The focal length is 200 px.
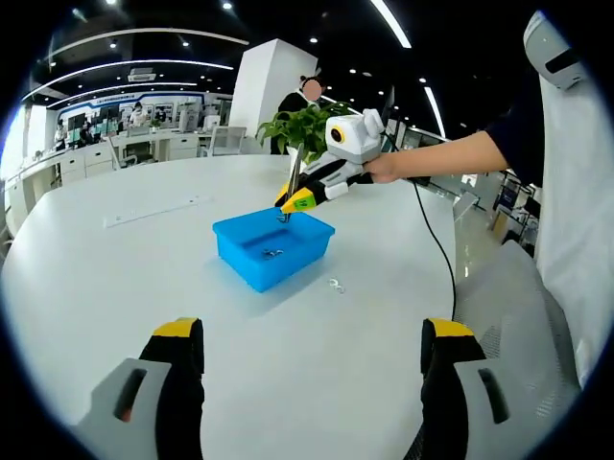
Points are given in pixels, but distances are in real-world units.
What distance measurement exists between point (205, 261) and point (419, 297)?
353 mm

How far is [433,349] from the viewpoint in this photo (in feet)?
0.224

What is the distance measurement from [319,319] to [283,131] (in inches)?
24.94

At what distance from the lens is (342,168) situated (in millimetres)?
289

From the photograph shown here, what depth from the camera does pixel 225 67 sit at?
3.530 meters

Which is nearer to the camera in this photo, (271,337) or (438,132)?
(271,337)

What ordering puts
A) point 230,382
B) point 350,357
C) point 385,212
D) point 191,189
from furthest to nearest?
point 385,212
point 191,189
point 350,357
point 230,382

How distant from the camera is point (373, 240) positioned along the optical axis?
45.8cm

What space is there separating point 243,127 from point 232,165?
1.863 m

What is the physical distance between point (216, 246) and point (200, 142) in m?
2.693

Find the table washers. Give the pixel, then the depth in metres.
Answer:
[336, 284], 0.297 metres

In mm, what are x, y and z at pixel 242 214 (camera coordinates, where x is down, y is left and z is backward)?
(-38, 156, -439)

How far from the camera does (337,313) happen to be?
24.5 cm

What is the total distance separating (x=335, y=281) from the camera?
0.997ft

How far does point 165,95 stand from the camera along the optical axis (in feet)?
11.513

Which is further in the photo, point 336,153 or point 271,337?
point 336,153

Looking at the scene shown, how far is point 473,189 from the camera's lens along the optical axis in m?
4.213

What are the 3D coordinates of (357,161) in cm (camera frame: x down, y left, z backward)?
(-10.0, -6.6, -27.6)

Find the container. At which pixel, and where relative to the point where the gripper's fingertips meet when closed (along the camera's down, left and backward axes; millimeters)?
[251, 267], offset (-14, 75, -120)
